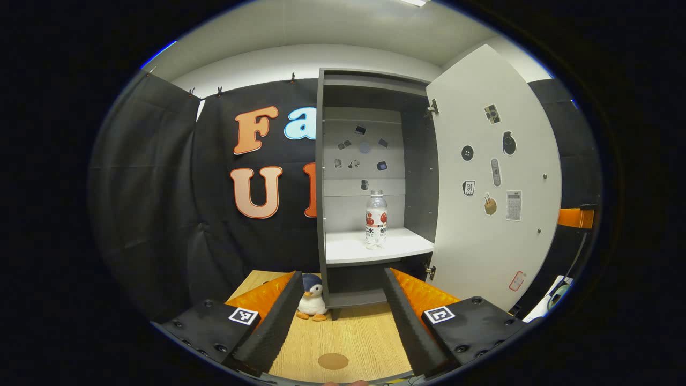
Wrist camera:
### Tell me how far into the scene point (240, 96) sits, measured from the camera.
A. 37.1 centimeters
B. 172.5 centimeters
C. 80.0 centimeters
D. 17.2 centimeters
C

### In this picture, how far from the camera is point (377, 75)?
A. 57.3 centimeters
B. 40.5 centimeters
B

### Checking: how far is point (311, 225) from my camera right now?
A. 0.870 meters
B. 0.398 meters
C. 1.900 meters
A

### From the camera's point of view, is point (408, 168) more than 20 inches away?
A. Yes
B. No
A

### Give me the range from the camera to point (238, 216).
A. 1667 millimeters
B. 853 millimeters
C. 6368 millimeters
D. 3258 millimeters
B

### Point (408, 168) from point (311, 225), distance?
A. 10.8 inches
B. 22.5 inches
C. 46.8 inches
B

